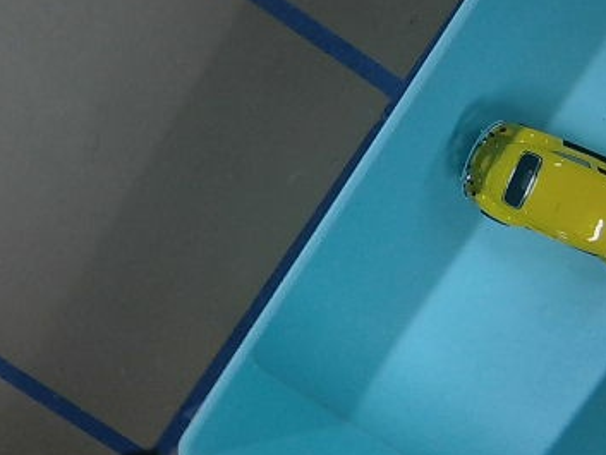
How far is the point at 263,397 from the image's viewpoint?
15.67 inches

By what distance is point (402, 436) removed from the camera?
17.00 inches

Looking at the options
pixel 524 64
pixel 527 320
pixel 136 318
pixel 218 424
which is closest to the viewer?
pixel 218 424

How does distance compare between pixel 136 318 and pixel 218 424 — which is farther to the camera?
pixel 136 318

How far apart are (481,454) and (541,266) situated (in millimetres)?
108

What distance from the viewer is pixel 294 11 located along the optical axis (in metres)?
0.409

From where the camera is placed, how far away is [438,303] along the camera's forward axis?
414 millimetres

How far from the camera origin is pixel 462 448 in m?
0.431

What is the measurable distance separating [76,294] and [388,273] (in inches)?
6.92

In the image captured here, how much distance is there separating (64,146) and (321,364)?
0.182 m

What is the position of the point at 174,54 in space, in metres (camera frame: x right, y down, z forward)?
(-0.068, -0.092, 0.420)

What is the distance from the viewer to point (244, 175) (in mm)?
432

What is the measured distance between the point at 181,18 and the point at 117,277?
14.7 cm

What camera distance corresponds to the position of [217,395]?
30.2 centimetres

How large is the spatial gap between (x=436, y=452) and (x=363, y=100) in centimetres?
19.3

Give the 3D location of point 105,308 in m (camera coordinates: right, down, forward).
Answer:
(-0.110, 0.044, 0.454)

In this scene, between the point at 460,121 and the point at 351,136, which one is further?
the point at 351,136

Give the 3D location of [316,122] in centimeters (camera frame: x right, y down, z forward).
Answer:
(0.7, -5.6, 42.2)

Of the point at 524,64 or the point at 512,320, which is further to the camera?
the point at 512,320

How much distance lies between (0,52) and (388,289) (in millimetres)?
241

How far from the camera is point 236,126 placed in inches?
16.78

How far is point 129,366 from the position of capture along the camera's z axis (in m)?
0.461

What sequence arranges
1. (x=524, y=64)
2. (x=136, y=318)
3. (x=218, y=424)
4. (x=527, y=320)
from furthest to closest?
(x=136, y=318)
(x=527, y=320)
(x=524, y=64)
(x=218, y=424)
